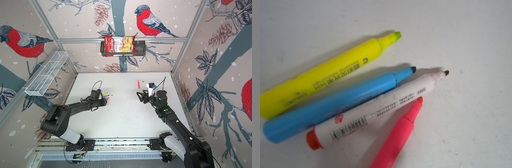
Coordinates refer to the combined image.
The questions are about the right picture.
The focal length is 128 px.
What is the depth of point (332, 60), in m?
0.09
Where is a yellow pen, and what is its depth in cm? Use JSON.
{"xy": [316, 76], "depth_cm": 8.9}
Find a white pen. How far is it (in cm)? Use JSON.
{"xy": [373, 110], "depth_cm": 9.6}
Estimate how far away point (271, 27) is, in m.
0.09
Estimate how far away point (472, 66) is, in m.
0.14
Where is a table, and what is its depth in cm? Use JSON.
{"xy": [491, 114], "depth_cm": 14.6}
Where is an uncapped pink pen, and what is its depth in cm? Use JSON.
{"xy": [391, 147], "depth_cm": 10.3}
